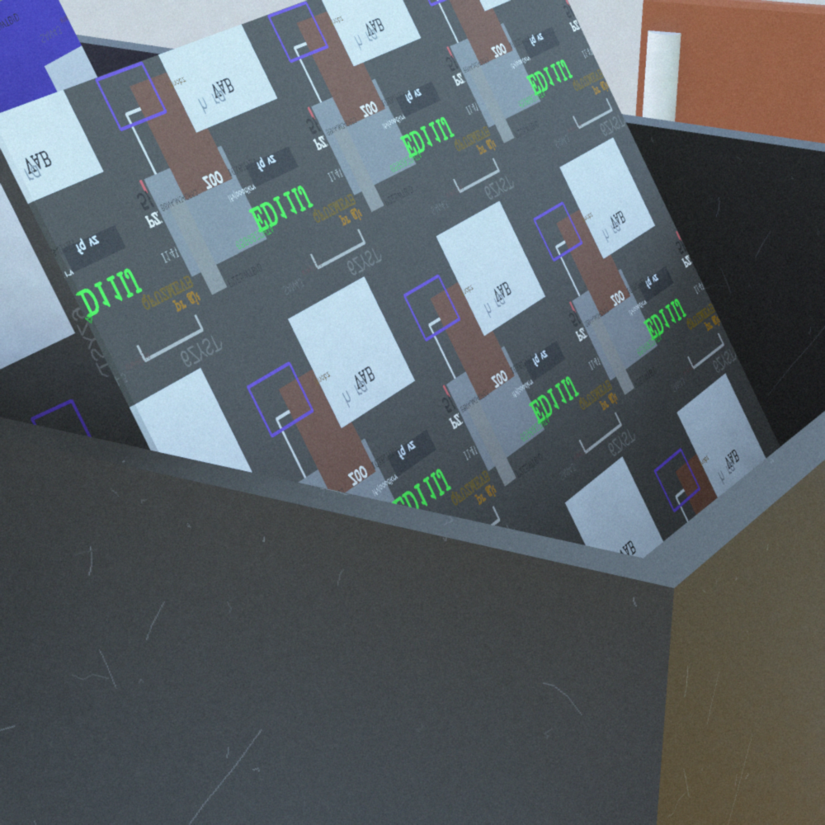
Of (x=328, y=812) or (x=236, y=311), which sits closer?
(x=328, y=812)

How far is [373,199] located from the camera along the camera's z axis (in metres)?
0.571

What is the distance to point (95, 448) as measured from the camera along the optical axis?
465 mm

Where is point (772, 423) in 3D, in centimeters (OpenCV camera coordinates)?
(9.4, 0.3, 72.2)

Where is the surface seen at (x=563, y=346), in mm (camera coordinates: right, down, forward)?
(34, -15, 613)

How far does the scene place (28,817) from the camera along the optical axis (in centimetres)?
48.8

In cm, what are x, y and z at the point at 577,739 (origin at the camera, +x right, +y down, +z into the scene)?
(2.6, 5.1, 43.1)

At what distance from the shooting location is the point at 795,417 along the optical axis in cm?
71.9

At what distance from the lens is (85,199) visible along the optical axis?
0.495m

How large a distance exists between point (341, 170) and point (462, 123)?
0.177 ft

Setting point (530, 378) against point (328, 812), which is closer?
point (328, 812)

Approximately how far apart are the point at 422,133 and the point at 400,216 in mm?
27

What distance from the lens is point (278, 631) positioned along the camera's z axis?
452 millimetres

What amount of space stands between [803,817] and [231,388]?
0.131 metres

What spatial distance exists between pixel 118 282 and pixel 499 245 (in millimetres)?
132

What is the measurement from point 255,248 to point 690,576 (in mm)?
144

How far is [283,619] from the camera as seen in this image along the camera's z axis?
451 millimetres

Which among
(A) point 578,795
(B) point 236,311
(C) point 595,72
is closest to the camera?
(A) point 578,795

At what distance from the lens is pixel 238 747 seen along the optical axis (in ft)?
1.516

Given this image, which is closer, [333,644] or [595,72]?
[333,644]

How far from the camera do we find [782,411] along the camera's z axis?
720 mm

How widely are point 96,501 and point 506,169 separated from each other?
7.36 inches

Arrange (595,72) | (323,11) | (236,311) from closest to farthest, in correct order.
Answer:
(236,311), (323,11), (595,72)
